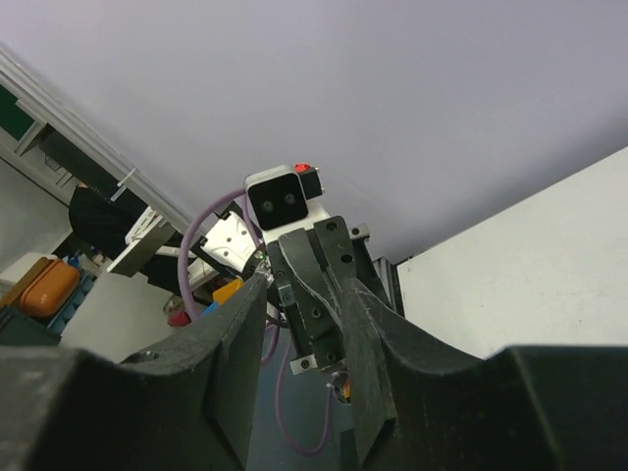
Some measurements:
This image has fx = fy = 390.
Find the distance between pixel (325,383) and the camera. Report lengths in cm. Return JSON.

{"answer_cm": 79.5}

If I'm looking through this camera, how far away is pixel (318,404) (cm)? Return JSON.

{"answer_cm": 76.8}

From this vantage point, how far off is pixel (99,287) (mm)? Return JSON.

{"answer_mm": 2703}

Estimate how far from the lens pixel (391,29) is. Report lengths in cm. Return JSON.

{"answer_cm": 63.7}

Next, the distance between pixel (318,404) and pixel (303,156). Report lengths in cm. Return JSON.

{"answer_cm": 49.9}

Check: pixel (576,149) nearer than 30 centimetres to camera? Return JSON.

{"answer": false}

